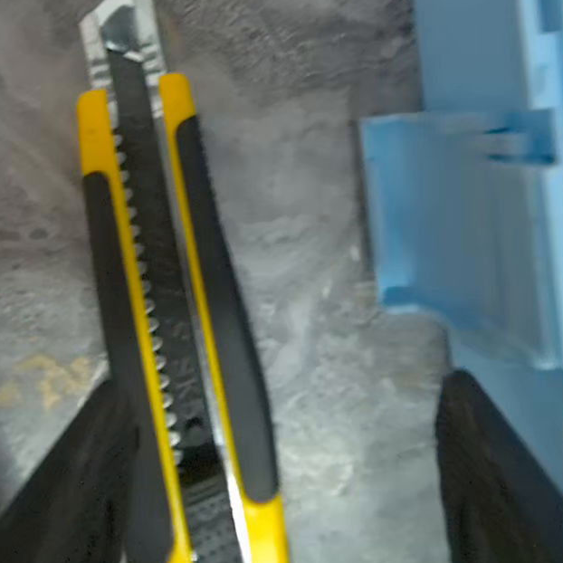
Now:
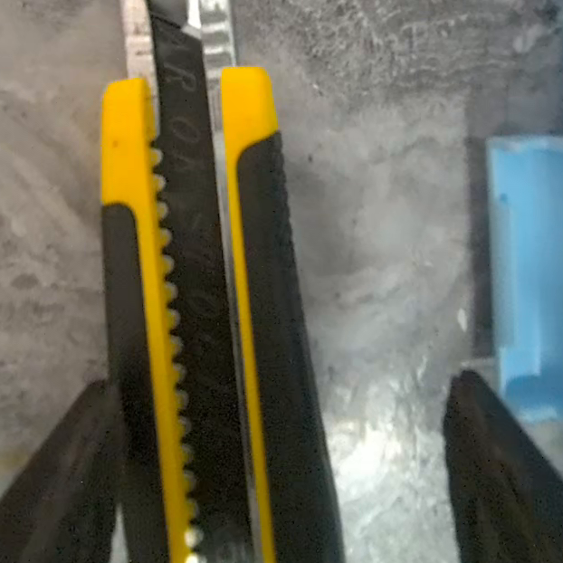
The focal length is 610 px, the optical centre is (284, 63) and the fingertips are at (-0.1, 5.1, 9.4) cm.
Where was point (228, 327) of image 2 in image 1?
[177, 252]
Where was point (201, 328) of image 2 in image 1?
[158, 254]
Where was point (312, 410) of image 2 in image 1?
[246, 319]
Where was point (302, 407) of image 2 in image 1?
[238, 316]
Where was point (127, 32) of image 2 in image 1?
[88, 58]
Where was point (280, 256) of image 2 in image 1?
[207, 201]
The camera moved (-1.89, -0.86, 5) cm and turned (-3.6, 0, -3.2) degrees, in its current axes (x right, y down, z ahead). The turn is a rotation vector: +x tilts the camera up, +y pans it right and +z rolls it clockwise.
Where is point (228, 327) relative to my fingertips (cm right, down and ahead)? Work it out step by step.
Match in image 1: (177, 252)
Lens distortion: small
With the camera's turn undone = (177, 252) rotated by (3.6, 0, 3.2) degrees = (170, 205)
Parallax in y = 205 − 327 = -122 px
Pixels from centre = 205 − 63 = 142 px
Depth = (focal length × move down − pixels from centre × move ahead) ÷ parallax = (610 × (-0.86) − 142 × 5) ÷ (-122) = (-524.6 − 710) ÷ (-122) = -1234.6 ÷ (-122) = 10.1 cm
Right of the camera ≈ -0.9 cm
Down from the camera ≈ 4.1 cm
Offset = (right, down, depth) − fingertips = (-0.9, 4.1, 10.1) − (-0.1, 5.1, 9.4) = (-0.8, -1.0, 0.7) cm
If I closed now, would that point be between the fingertips? maybe
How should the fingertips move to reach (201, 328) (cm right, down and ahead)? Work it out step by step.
Match in image 1: (158, 254)
Lens distortion: small
With the camera's turn undone = (158, 254) rotated by (3.6, 0, 3.2) degrees = (151, 206)
Parallax in y = 206 − 328 = -122 px
Pixels from centre = 206 − 63 = 143 px
Depth = (focal length × move down − pixels from centre × move ahead) ÷ parallax = (610 × (-0.86) − 143 × 5) ÷ (-122) = (-524.6 − 715) ÷ (-122) = -1239.6 ÷ (-122) = 10.2 cm
Right of the camera ≈ -1.4 cm
Down from the camera ≈ 4.1 cm
Offset = (right, down, depth) − fingertips = (-1.4, 4.1, 10.2) − (-0.1, 5.1, 9.4) = (-1.3, -1.0, 0.8) cm
If I closed now, would that point be between the fingertips? maybe
